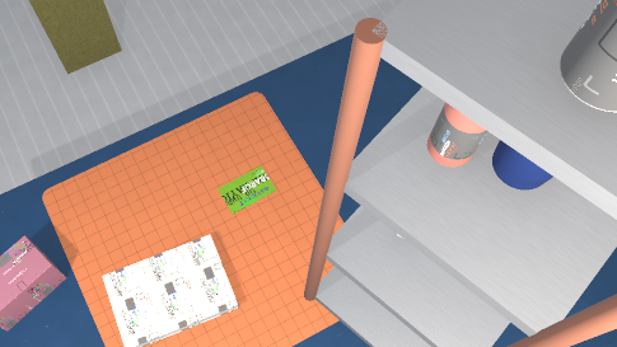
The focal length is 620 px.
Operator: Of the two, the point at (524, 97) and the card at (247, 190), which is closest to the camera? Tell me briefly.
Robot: The point at (524, 97).
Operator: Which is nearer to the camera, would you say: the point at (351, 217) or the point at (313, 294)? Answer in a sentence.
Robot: The point at (351, 217) is nearer the lens.
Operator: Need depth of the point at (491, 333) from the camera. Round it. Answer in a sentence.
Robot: Its depth is about 74 centimeters.
